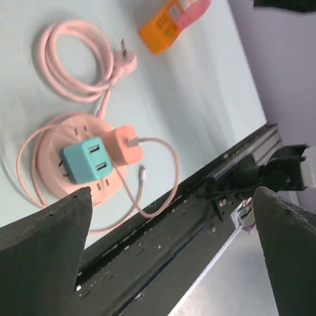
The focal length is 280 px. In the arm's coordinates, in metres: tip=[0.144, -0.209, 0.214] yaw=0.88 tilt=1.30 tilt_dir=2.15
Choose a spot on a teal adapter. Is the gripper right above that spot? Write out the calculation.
Teal adapter: pixel (87, 162)
Spot straight below the gripper: (25, 218)
Offset right in the image ≈ 0.024 m
Offset up in the image ≈ 0.050 m
Image right, in the arm's axes = (cos(yaw), sin(yaw)) = (cos(0.88), sin(0.88)) = (0.637, 0.771)
Image up, in the arm's axes = (-sin(yaw), cos(yaw)) = (-0.771, 0.637)
Move = offset right × image right + offset up × image up = 0.024 × (0.637, 0.771) + 0.050 × (-0.771, 0.637) = (-0.023, 0.050) m
Goal = tip + move = (0.144, -0.209) + (-0.023, 0.050) = (0.121, -0.159) m
Length of the move = √((-0.023)² + 0.050²) = 0.055 m
Lined up (within 0.02 m)? 0.055 ≥ 0.02, so no
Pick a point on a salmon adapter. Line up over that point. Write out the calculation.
Salmon adapter: pixel (125, 145)
Spot straight below the gripper: (25, 218)
Offset right in the image ≈ 0.066 m
Offset up in the image ≈ 0.078 m
Image right, in the arm's axes = (cos(yaw), sin(yaw)) = (cos(0.88), sin(0.88)) = (0.637, 0.771)
Image up, in the arm's axes = (-sin(yaw), cos(yaw)) = (-0.771, 0.637)
Move = offset right × image right + offset up × image up = 0.066 × (0.637, 0.771) + 0.078 × (-0.771, 0.637) = (-0.018, 0.101) m
Goal = tip + move = (0.144, -0.209) + (-0.018, 0.101) = (0.126, -0.108) m
Length of the move = √((-0.018)² + 0.101²) = 0.103 m
Lined up before moving (within 0.02 m)? 0.103 ≥ 0.02, so no
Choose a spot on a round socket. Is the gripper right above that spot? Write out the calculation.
Round socket: pixel (66, 131)
Spot straight below the gripper: (25, 218)
Offset right in the image ≈ 0.019 m
Offset up in the image ≈ 0.092 m
Image right, in the arm's axes = (cos(yaw), sin(yaw)) = (cos(0.88), sin(0.88)) = (0.637, 0.771)
Image up, in the arm's axes = (-sin(yaw), cos(yaw)) = (-0.771, 0.637)
Move = offset right × image right + offset up × image up = 0.019 × (0.637, 0.771) + 0.092 × (-0.771, 0.637) = (-0.059, 0.073) m
Goal = tip + move = (0.144, -0.209) + (-0.059, 0.073) = (0.085, -0.136) m
Length of the move = √((-0.059)² + 0.073²) = 0.094 m
Lined up (within 0.02 m)? 0.094 ≥ 0.02, so no
